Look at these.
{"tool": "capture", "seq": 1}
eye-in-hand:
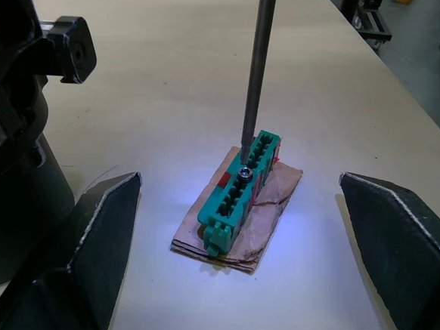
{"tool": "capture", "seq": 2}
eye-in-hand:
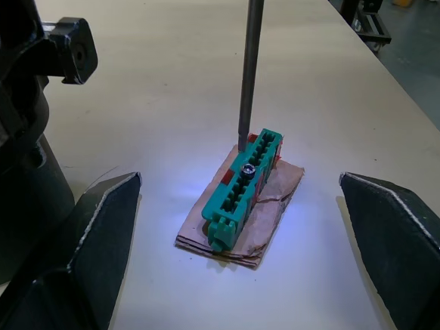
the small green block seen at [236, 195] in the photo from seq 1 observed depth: 9 cm.
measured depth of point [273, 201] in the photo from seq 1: 10 cm.
